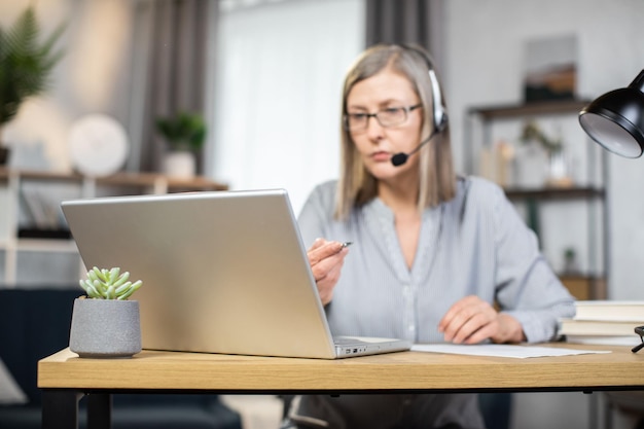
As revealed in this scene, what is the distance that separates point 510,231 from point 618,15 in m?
2.98

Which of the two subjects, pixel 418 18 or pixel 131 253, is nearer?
pixel 131 253

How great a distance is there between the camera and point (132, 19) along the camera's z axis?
5242mm

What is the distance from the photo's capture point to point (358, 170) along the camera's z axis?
1.70 m

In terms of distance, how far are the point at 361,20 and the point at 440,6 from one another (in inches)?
18.9

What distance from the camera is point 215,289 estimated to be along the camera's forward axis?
3.25ft

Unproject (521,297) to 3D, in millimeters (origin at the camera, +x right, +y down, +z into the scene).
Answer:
(382, 160, 1564)

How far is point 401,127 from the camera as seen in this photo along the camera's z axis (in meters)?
1.61

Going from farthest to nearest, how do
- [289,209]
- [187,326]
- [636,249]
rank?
1. [636,249]
2. [187,326]
3. [289,209]

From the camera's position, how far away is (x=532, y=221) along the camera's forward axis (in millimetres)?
4137

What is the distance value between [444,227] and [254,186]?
342 cm

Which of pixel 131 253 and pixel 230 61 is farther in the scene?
pixel 230 61

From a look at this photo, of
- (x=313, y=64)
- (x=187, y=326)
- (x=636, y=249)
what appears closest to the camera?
(x=187, y=326)

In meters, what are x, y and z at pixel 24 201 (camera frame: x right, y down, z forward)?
(-1.56, -0.07, 4.28)

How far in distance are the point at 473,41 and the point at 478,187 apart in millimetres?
3068

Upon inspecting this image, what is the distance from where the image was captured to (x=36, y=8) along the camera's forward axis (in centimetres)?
460

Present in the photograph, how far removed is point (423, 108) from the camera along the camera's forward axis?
164cm

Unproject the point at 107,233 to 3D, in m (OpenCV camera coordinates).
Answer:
(-0.27, 0.02, 1.04)

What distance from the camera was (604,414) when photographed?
394cm

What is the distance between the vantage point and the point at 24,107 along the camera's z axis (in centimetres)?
452

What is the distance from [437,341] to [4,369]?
1918 mm

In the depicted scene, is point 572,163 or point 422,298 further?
point 572,163

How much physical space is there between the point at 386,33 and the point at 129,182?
1656 mm
